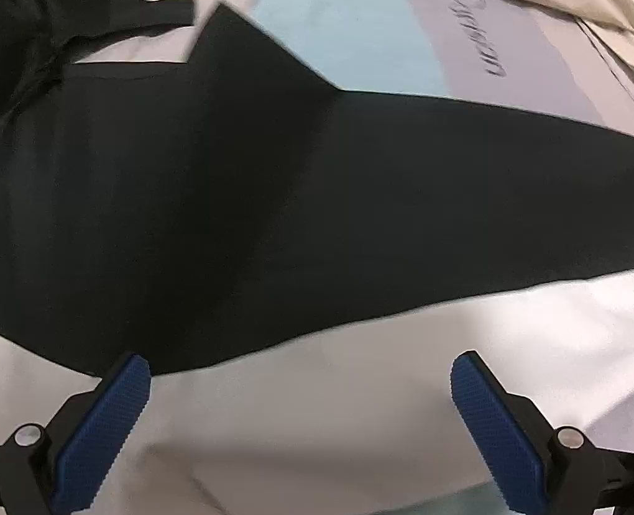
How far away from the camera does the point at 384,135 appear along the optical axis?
198 millimetres

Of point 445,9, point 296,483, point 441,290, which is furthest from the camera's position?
point 445,9

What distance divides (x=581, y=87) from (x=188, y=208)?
34.2 cm

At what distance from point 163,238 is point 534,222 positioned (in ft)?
0.612

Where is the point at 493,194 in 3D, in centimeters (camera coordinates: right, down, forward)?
(9.3, -3.3, 18.6)

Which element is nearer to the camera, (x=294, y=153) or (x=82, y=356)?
(x=82, y=356)

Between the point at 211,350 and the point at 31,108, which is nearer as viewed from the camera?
the point at 211,350

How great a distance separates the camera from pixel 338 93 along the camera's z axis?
21.4 cm

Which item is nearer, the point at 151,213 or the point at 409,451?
the point at 409,451

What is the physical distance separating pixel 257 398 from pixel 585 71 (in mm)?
394

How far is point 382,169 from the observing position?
18.8 cm

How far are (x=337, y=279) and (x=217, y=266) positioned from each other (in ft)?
0.169

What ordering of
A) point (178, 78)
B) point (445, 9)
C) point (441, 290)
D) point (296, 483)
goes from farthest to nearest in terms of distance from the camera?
point (445, 9)
point (178, 78)
point (441, 290)
point (296, 483)

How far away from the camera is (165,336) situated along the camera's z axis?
148 mm

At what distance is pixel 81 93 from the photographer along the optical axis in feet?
0.684

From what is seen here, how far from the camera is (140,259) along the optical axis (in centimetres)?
16.1

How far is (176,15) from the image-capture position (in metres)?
0.268

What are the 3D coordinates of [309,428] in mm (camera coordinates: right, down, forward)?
(-2, 59, 123)

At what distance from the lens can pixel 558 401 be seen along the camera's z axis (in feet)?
0.412

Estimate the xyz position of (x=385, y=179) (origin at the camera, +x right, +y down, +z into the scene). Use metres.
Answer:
(0.034, -0.039, 0.185)

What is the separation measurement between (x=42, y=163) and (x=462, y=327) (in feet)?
0.791

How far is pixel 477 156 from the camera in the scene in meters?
0.196

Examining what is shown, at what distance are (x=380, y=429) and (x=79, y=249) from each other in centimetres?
15.7
